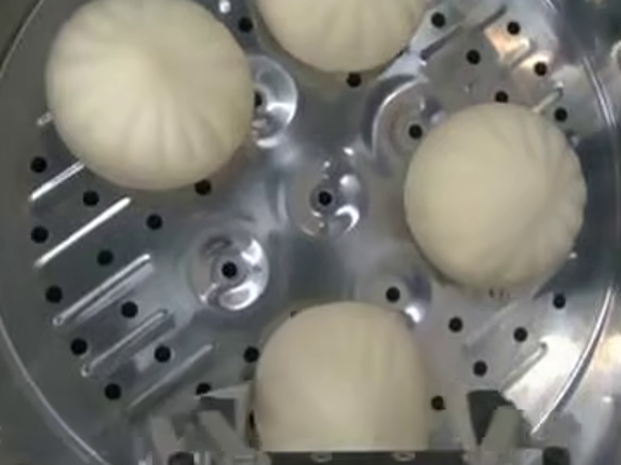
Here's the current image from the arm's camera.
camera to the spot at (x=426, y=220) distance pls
22.4 centimeters
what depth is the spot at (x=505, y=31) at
25.6 centimeters
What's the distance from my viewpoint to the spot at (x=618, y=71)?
22.5 centimeters
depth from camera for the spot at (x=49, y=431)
21.1 centimeters
